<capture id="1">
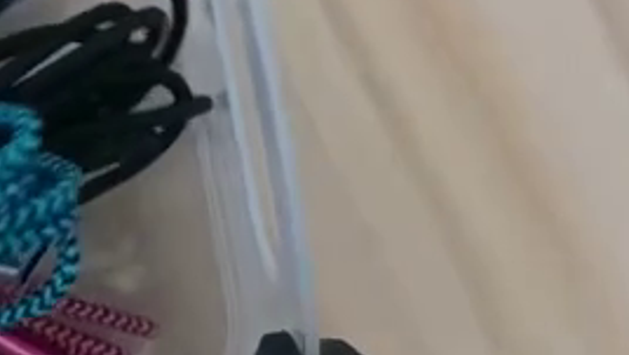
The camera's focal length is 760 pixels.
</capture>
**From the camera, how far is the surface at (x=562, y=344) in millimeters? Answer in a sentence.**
From the lens, the surface at (x=562, y=344) is about 184 millimeters away.

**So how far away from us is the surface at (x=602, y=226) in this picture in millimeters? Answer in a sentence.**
Along the camera's viewing axis, the surface at (x=602, y=226) is 188 millimeters out.

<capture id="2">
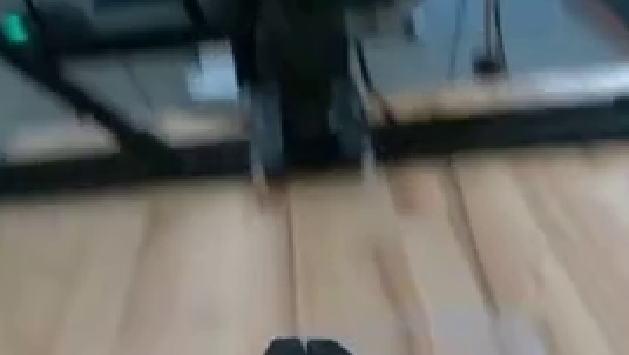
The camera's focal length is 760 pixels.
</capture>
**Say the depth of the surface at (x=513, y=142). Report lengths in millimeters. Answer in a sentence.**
The depth of the surface at (x=513, y=142) is 785 millimeters.

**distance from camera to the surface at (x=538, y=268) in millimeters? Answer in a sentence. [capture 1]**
The camera is separated from the surface at (x=538, y=268) by 185 millimeters.

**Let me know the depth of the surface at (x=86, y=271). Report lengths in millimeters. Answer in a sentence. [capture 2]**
The z-distance from the camera to the surface at (x=86, y=271) is 642 millimeters.

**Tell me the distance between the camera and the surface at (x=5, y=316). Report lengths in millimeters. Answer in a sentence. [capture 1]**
By my estimate, the surface at (x=5, y=316) is 134 millimeters from the camera.

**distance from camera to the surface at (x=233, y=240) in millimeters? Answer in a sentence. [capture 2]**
From the lens, the surface at (x=233, y=240) is about 672 millimeters away.

